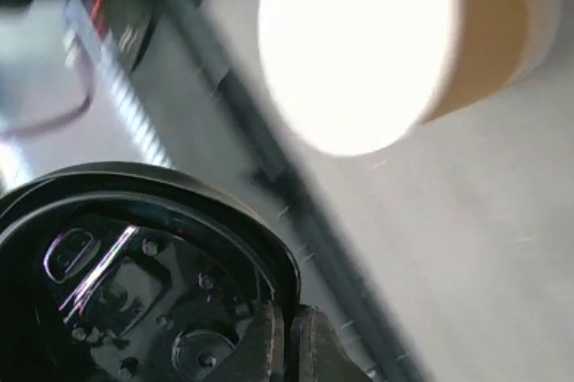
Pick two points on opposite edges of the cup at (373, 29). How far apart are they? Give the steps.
Physical size: about 12.4 cm
Endpoints: (258, 29), (555, 29)
Apparent size = 555 - 258 = 297 px
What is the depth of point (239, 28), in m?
0.39
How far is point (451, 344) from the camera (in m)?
0.33
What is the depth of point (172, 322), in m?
0.15
